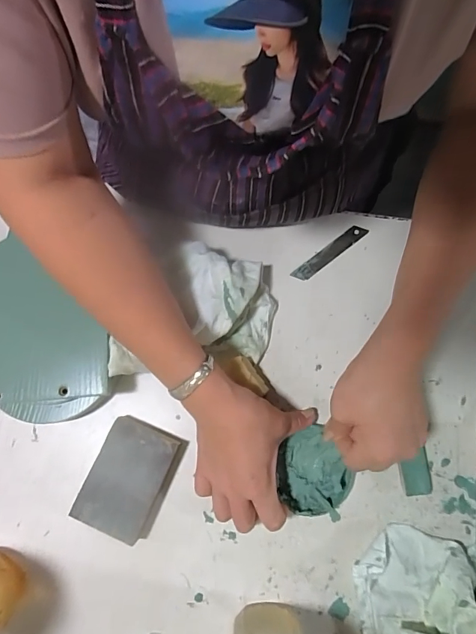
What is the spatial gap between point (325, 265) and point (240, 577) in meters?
0.331

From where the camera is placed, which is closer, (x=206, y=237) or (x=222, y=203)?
(x=222, y=203)

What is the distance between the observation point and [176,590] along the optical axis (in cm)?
37.3

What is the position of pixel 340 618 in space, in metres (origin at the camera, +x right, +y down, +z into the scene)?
(0.095, 0.281, 0.363)

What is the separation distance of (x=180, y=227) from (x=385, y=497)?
0.349m

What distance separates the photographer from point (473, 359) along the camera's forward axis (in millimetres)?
413

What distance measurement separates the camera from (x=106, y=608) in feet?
1.207

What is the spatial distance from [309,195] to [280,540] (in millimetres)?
342

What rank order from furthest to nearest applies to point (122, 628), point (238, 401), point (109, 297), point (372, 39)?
point (122, 628) → point (238, 401) → point (109, 297) → point (372, 39)

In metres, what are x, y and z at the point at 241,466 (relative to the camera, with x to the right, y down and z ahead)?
(0.003, 0.128, 0.334)

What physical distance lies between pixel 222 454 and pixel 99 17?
0.313 meters

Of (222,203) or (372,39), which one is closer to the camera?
(372,39)

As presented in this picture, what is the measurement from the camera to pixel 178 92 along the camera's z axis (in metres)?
0.222

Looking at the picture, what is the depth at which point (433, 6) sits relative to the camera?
0.675 feet

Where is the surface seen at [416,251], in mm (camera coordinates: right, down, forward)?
(146, -53, 319)

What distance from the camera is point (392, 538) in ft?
1.219

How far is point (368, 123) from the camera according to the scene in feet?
0.822

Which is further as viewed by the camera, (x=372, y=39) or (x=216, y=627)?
(x=216, y=627)

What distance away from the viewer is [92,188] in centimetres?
28.2

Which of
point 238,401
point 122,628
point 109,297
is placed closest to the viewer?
point 109,297

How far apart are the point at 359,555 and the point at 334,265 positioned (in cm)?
29.5

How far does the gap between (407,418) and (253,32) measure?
287 mm

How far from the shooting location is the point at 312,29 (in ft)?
0.693
